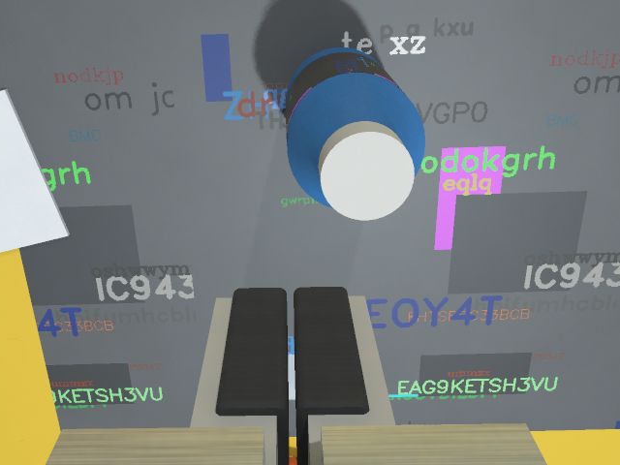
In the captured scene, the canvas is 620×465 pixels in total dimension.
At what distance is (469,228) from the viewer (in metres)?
0.33

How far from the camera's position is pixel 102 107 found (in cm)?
29.5

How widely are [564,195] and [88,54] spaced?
0.795 ft

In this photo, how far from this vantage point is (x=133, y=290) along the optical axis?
337 millimetres

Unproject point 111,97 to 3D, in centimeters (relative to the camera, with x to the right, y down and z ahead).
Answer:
(-9.4, -6.4, 29.3)

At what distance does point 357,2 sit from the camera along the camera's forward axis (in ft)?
0.92

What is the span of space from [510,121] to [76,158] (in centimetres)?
21.2

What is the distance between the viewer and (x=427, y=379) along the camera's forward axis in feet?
1.21

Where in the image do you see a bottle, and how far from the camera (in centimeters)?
(352, 134), 19.7 centimeters

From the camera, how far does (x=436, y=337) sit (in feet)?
1.17

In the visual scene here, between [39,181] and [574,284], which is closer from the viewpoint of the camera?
[39,181]

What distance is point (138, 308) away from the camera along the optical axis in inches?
13.45

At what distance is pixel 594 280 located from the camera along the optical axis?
0.35 meters

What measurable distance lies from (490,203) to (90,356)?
0.772ft

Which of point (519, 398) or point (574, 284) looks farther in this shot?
point (519, 398)

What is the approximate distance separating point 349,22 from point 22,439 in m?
0.31

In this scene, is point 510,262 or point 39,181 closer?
point 39,181

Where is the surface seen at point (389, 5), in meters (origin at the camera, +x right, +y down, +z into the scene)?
(0.036, -0.101, 0.283)
